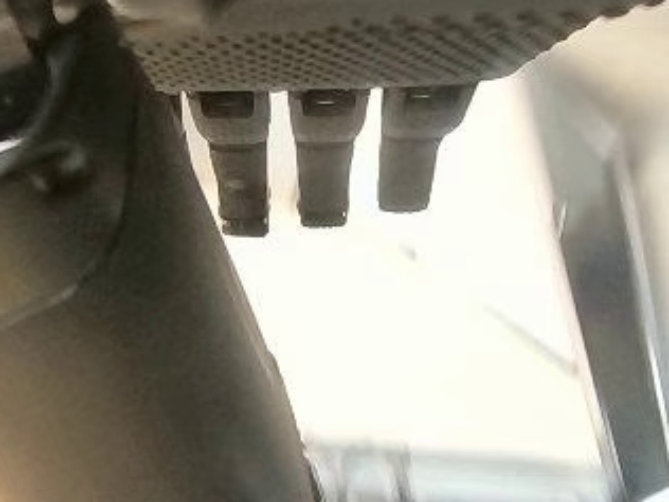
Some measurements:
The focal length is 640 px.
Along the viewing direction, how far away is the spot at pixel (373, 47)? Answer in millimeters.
Approx. 77 mm
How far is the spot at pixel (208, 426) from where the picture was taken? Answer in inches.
Approx. 2.9 in
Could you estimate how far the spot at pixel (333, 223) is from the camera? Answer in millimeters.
Approx. 167 mm
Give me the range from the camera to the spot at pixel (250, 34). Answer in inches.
Approx. 2.8 in
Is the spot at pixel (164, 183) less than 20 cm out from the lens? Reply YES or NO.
YES
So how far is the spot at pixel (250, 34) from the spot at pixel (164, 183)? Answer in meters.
Approx. 0.018 m
